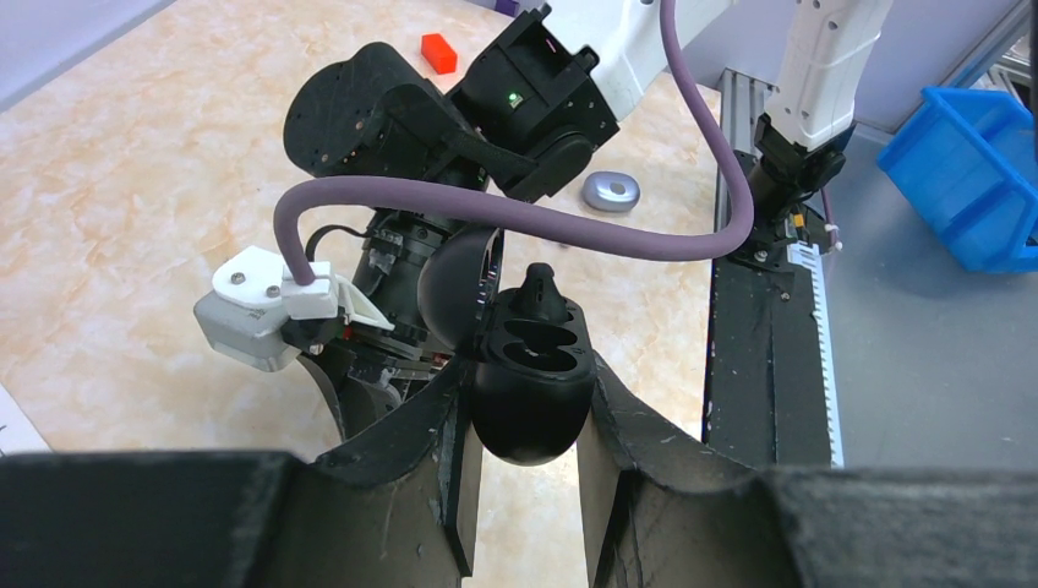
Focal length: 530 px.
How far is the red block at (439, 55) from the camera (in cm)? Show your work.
Real span ≈ 5.9 cm
Endpoints: (423, 35), (453, 71)
Span in pixels = sqrt((453 - 423)^2 + (71 - 35)^2) = 47 px
Distance from the camera = focal length * real span / span in pixels = 530 * 5.9 / 47 = 66.5 cm
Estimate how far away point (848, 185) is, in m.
0.72
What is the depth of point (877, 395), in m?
0.52
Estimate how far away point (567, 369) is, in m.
0.12
